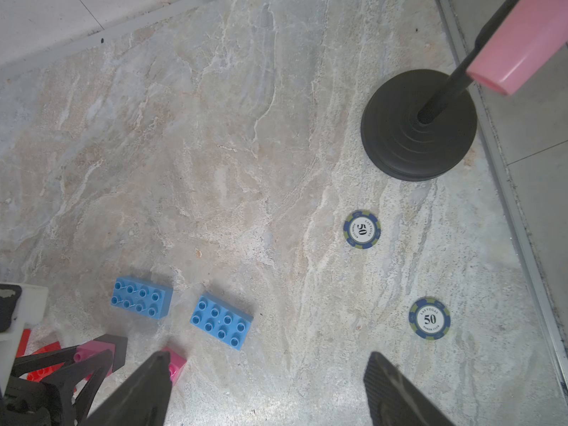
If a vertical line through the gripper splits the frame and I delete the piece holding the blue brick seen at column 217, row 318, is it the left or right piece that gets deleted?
Left.
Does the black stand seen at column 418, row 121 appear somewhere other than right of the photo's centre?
No.
